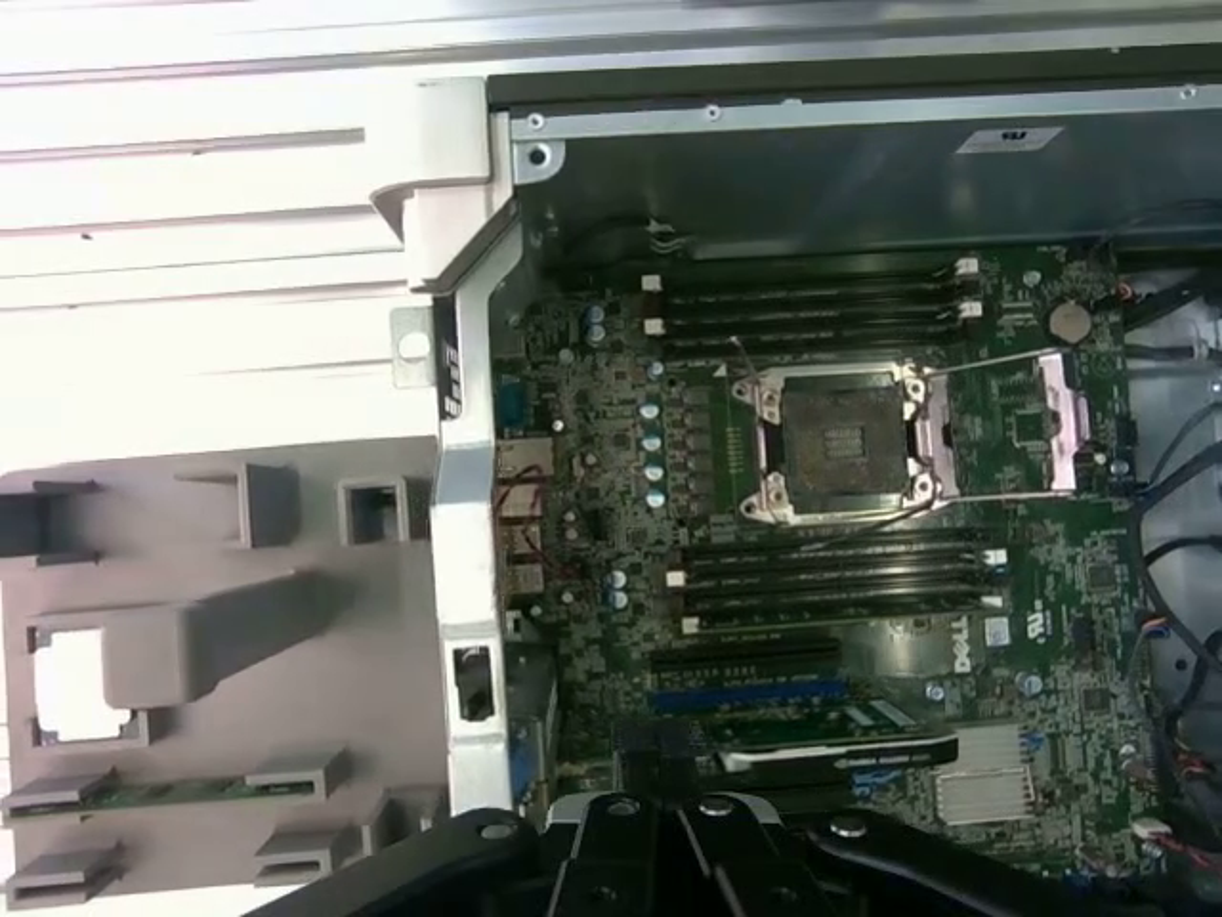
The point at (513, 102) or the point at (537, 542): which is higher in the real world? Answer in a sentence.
It's the point at (513, 102).

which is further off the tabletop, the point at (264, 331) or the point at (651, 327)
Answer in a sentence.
It's the point at (651, 327).

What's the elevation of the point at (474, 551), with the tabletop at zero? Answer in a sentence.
It's 0.165 m up.

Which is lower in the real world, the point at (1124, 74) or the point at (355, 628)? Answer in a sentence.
The point at (355, 628) is lower.

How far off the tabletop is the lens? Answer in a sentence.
It's 0.372 m up.

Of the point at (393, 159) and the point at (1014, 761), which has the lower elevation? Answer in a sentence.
It's the point at (1014, 761).

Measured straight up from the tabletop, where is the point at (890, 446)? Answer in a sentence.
It's 0.016 m up.

